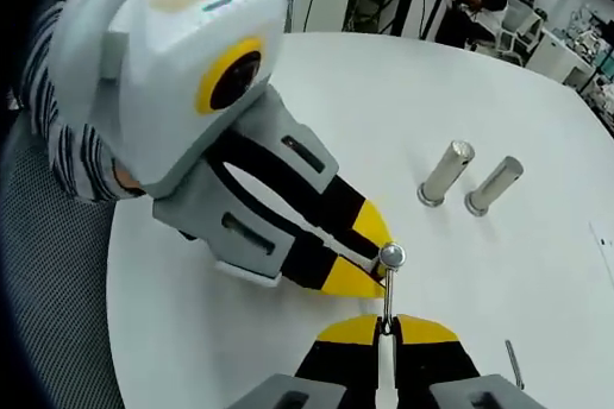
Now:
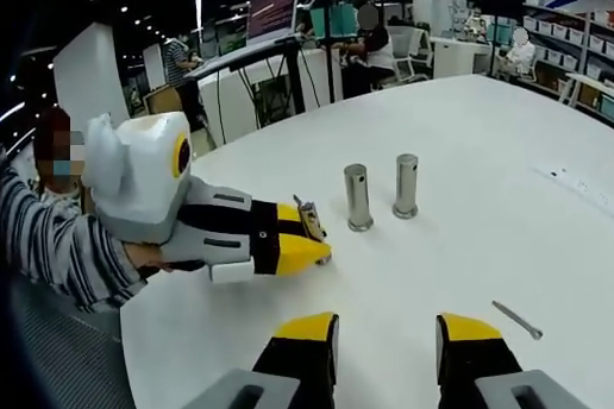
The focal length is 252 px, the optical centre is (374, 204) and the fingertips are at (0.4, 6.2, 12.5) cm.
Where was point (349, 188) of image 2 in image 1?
[445, 160]
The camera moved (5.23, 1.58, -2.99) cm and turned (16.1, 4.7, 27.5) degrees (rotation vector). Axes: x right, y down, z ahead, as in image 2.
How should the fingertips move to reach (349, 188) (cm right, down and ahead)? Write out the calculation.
Match in image 1: (445, 160)
Lens distortion: small
Without the rotation = (445, 160) rotated by (-16.1, -4.7, -27.5) degrees = (412, 207)
Disparity in x = 412 - 349 = 63 px
Pixels from centre = 412 - 374 = 38 px
Depth = (focal length · move right - pixels from centre · move ahead) / disparity = (252 · 5.23 - 38 · (-2.99)) / 63 = (1317.96 - (-113.62)) / 63 = 1431.58 / 63 = 22.7 cm
Right of the camera = (x - centre x) · depth / focal length = (349 - 374) · 22.7 / 252 = -2.3 cm
Down from the camera = (y - centre y) · depth / focal length = (188 - 204) · 22.7 / 252 = -1.4 cm
From the fingertips = (right, down, depth) - fingertips = (-2.3, -1.4, 22.7) - (0.4, 6.2, 12.5) = (-2.7, -7.6, 10.2) cm
Is that point where the fingertips would close? no
